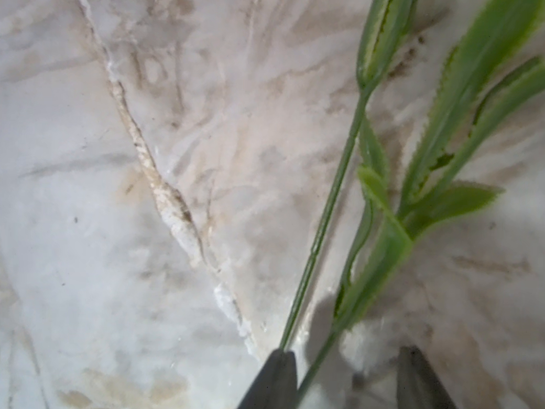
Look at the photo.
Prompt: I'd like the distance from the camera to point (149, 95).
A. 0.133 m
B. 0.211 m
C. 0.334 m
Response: A. 0.133 m

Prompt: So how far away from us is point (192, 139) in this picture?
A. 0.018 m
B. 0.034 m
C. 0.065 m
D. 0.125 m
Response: D. 0.125 m

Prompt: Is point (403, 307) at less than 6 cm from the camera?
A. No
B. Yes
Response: A. No

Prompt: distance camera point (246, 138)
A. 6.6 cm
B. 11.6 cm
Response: B. 11.6 cm

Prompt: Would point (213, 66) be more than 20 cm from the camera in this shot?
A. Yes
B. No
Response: B. No

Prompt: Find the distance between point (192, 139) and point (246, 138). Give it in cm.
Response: 2.1 cm

